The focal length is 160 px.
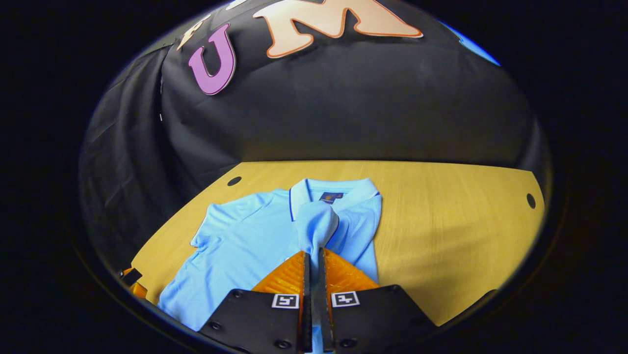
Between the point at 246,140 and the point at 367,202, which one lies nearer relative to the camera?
the point at 367,202

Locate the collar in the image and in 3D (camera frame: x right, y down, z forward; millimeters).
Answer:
(333, 193), at (37, 28, 307)

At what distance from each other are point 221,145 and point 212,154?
104 mm

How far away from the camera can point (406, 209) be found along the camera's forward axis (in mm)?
220

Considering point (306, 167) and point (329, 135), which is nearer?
point (329, 135)

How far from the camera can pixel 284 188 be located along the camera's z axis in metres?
0.365

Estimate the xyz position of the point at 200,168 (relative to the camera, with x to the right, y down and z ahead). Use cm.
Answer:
(-56.0, -7.1, 62.0)

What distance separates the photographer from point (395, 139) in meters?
0.308

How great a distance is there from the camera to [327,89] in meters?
0.283

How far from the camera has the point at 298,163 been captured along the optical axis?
1.525 ft

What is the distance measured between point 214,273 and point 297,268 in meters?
0.194

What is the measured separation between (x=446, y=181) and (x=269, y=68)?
0.487 meters

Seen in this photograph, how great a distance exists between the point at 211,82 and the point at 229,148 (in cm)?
28.8

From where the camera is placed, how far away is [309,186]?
0.345 m

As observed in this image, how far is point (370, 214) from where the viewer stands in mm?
221

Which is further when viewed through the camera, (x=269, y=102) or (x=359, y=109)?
(x=269, y=102)

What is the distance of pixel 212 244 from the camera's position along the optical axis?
236 millimetres

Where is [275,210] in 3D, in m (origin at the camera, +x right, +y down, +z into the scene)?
(-0.078, 0.067, 0.303)
